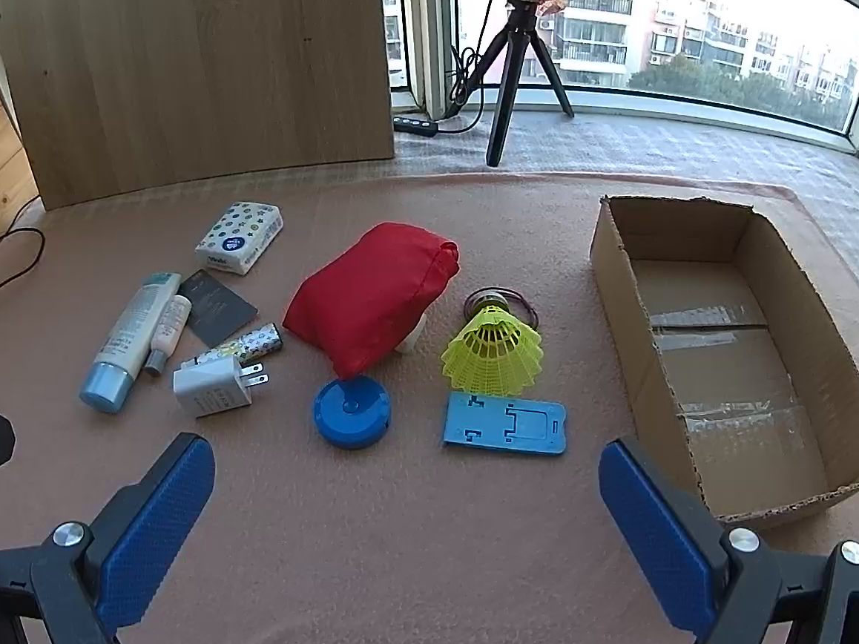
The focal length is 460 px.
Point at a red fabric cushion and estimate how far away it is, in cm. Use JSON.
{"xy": [354, 309], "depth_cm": 29.7}
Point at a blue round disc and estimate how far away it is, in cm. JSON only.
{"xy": [350, 412], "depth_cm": 28.7}
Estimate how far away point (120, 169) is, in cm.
52.5
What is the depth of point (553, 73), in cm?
52.8
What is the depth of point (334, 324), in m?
0.295
